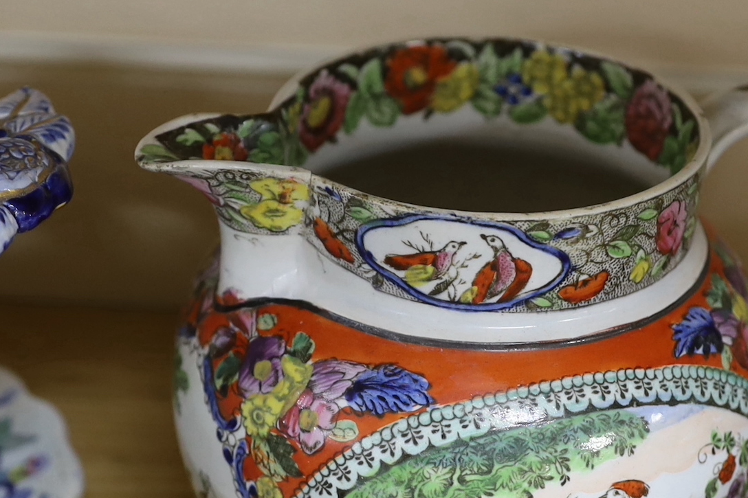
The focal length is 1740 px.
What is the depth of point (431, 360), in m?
0.478
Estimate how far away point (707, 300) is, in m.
0.509
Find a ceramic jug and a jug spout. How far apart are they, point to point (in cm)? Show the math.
Ceramic jug: pixel (484, 362), depth ≈ 47.7 cm
Jug spout: pixel (247, 198), depth ≈ 48.1 cm
Gap across the image ≈ 8.0 cm
Depth gap = 48.1 − 47.7 = 0.4 cm
Straight-line distance = √(gap across the image² + depth gap²) = √(8.0² + 0.4²) = 8.0 cm
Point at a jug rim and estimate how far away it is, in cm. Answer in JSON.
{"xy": [425, 207], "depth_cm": 46.2}
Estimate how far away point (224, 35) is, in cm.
66.9
